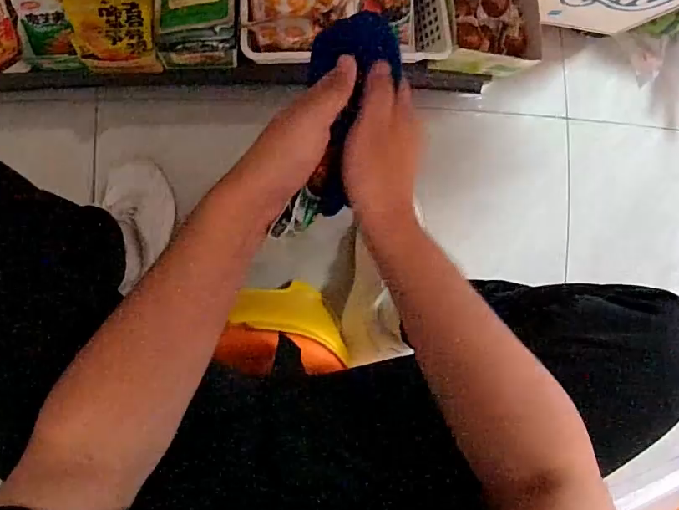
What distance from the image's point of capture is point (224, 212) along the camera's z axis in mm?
322

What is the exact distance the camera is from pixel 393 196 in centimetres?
34.6

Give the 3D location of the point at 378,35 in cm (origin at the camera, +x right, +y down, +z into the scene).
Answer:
(3.2, -16.0, 35.4)

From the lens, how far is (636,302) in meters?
0.382

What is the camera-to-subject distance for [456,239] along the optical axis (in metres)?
0.794

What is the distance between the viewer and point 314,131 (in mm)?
332

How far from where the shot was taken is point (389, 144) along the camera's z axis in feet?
1.132

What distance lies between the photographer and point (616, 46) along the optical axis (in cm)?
84.8

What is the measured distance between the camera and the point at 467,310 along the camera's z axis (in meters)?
0.341

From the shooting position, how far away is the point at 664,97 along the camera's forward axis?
914 mm
